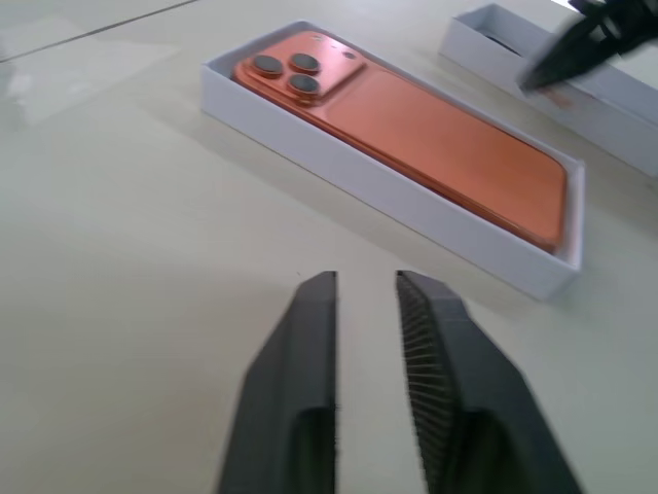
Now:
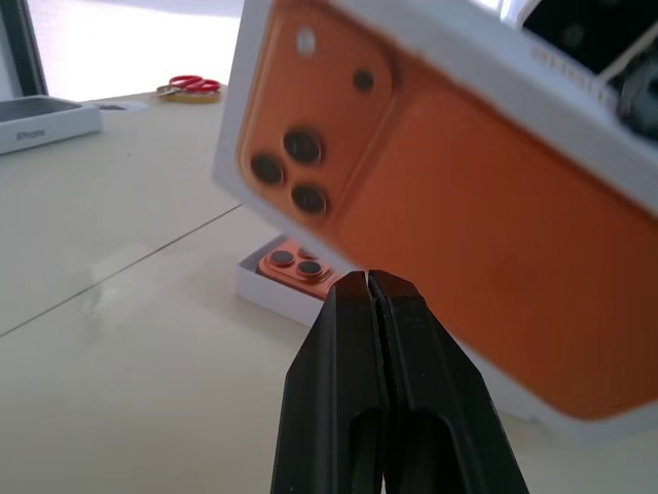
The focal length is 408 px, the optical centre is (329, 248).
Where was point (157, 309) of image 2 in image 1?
[91, 112]
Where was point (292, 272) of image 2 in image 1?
[280, 86]
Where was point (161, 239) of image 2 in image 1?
[96, 19]
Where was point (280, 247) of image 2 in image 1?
[265, 51]
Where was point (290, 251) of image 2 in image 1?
[278, 59]
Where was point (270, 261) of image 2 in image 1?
[251, 68]
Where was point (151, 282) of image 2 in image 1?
[81, 75]
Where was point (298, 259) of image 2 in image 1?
[289, 71]
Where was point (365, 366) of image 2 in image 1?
on the gripper
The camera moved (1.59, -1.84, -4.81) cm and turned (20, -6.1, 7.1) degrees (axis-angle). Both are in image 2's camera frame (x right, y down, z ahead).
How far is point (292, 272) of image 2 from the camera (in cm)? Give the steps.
In image 1: (280, 86)
Lens distortion: small
Without the rotation = (280, 86) rotated by (-20, 6.1, -7.1) degrees = (316, 241)
Disparity in y = 241 - 272 = -31 px
Pixels from centre = 241 - 248 = -7 px
Depth = (focal length · move down - pixels from centre · move ahead) / disparity = (408 · (-1.84) - (-7) · (-4.81)) / (-31) = (-750.72 - 33.67) / (-31) = -784.39 / (-31) = 25.3 cm
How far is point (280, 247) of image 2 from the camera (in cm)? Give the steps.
In image 1: (265, 51)
Lens distortion: small
Without the rotation = (265, 51) rotated by (-20, 6.1, -7.1) degrees = (300, 213)
Disparity in y = 213 - 247 = -34 px
Pixels from centre = 213 - 248 = -35 px
Depth = (focal length · move down - pixels from centre · move ahead) / disparity = (408 · (-1.84) - (-35) · (-4.81)) / (-34) = (-750.72 - 168.35) / (-34) = -919.07 / (-34) = 27.0 cm
